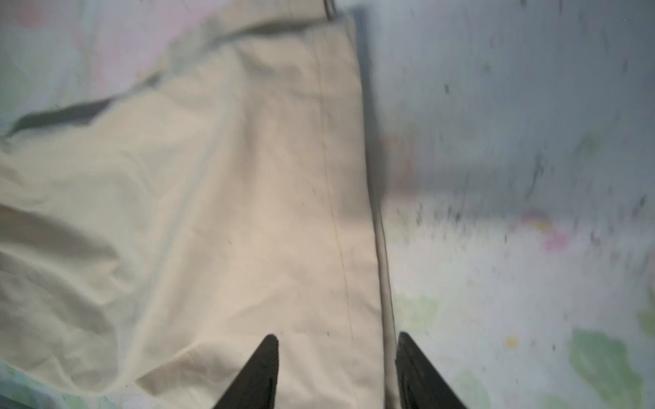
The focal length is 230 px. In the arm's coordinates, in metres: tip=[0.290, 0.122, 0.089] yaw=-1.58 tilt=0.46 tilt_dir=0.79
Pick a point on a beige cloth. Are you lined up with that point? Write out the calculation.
Beige cloth: pixel (187, 237)
Where the gripper would land: (365, 271)
Offset right in the image ≈ -0.119 m
Offset up in the image ≈ 0.023 m
Image right, in the arm's axes = (cos(yaw), sin(yaw)) = (cos(-1.58), sin(-1.58)) = (-0.009, -1.000)
Image up, in the arm's axes = (-sin(yaw), cos(yaw)) = (1.000, -0.009)
Move = offset right × image right + offset up × image up = -0.119 × (-0.009, -1.000) + 0.023 × (1.000, -0.009) = (0.024, 0.119) m
Target = tip + move = (0.290, 0.122) + (0.024, 0.119) = (0.314, 0.241) m
Length of the move = √(0.024² + 0.119²) = 0.121 m
Lined up (within 0.02 m)? 0.121 ≥ 0.02, so no
